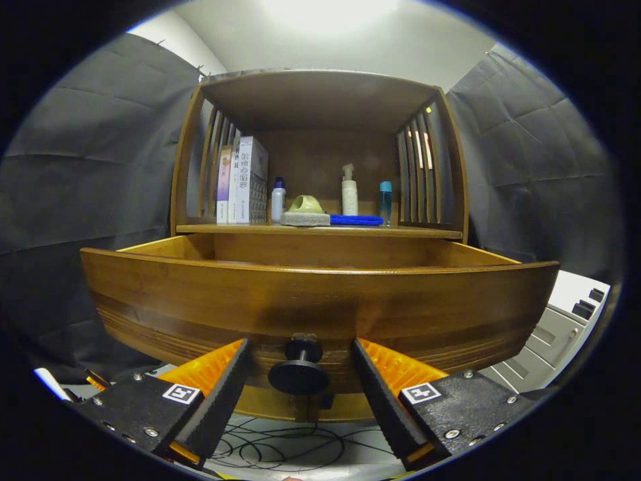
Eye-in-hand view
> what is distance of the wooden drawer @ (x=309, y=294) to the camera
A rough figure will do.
13 cm.
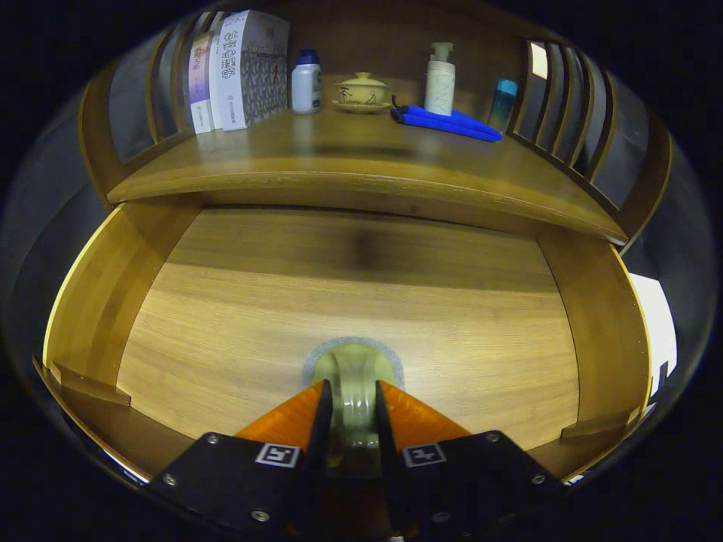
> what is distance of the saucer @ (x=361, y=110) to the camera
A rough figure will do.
27 cm.
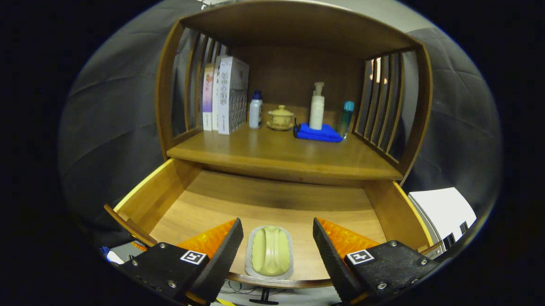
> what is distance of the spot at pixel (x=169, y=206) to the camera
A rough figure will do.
26 cm.
